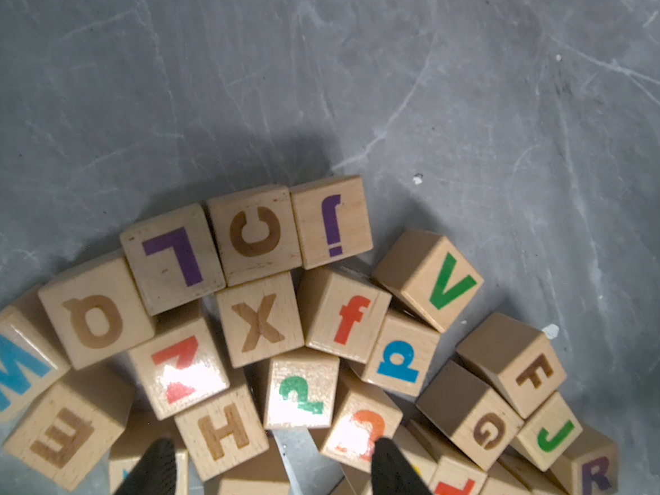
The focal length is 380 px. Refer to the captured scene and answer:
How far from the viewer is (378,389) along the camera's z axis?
0.582 ft

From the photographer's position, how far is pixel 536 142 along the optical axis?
0.685 ft

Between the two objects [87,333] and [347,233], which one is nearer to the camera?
[87,333]

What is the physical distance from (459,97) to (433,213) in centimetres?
5.2

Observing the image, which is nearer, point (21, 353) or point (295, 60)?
point (21, 353)

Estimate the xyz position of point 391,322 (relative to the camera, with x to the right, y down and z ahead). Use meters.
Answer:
(0.024, 0.029, 0.162)

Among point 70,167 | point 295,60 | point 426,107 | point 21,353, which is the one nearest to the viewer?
point 21,353

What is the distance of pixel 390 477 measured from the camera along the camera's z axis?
8.2 centimetres

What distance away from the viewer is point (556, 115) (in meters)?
0.210

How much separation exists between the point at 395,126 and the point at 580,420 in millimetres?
206

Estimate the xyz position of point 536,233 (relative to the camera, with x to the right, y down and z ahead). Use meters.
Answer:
(0.108, -0.007, 0.218)

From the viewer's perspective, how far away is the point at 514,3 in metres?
0.192

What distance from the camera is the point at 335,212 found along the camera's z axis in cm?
14.5

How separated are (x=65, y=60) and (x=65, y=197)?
0.157ft

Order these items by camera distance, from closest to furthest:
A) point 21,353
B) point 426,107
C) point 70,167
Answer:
point 21,353 → point 70,167 → point 426,107

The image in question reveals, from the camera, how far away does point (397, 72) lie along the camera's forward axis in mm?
176

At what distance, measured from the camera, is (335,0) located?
0.161 m

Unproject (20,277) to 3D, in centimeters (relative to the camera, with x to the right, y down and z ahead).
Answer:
(-12.2, 1.1, 13.4)

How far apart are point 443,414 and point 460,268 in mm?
71

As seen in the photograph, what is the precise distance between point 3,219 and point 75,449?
8.5 centimetres

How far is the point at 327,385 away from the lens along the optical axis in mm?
155

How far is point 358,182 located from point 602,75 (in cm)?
15.9

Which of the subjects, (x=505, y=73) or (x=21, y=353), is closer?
(x=21, y=353)
